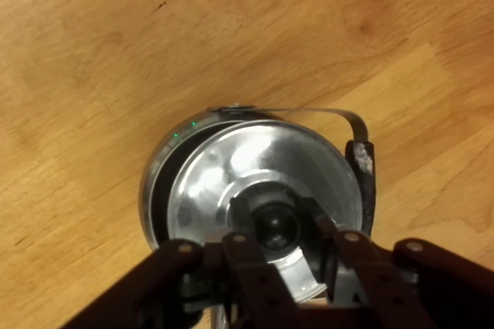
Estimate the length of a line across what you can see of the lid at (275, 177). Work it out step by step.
Physical size ≈ 8.7 cm
Edges: (172, 187), (351, 170)
Size in pixels = √((351 − 172)² + (187 − 170)²) = 180 px
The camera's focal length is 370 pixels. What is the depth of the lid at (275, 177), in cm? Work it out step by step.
Distance = focal length × physical size ÷ size in pixels = 370 × 8.7 ÷ 180 = 17.9 cm
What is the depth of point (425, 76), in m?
0.265
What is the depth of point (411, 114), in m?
0.269
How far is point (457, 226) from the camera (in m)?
0.284
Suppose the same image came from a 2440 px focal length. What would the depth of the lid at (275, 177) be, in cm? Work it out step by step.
Distance = focal length × physical size ÷ size in pixels = 2440 × 8.7 ÷ 180 = 117.9 cm
